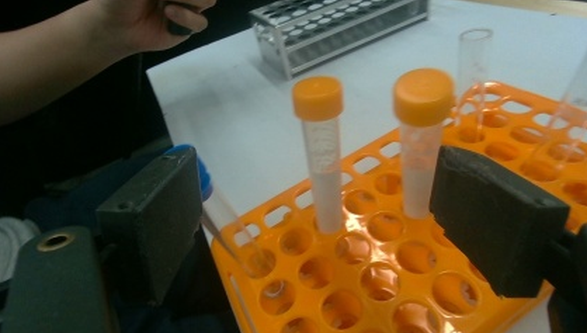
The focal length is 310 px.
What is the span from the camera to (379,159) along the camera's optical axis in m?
0.203

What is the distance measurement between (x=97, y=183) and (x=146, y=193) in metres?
0.385

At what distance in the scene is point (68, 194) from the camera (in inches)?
15.01

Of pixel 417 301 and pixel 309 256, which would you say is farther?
pixel 309 256

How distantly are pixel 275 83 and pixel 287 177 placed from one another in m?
0.185

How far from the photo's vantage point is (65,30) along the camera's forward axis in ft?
1.060

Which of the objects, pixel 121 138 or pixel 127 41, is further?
pixel 121 138

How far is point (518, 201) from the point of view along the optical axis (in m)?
0.069

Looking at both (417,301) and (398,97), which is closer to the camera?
(398,97)

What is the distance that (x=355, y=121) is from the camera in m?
0.319

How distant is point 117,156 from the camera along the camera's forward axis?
4.558ft

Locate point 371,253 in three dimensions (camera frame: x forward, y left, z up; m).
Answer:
(0.157, -0.040, -0.045)

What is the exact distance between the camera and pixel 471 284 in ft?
0.444

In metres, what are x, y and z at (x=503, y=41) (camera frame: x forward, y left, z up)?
(0.369, -0.256, 0.153)

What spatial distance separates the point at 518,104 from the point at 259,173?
22.1 cm

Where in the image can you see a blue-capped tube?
[208,203]

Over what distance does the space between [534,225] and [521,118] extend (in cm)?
17.3

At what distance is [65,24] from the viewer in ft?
1.056
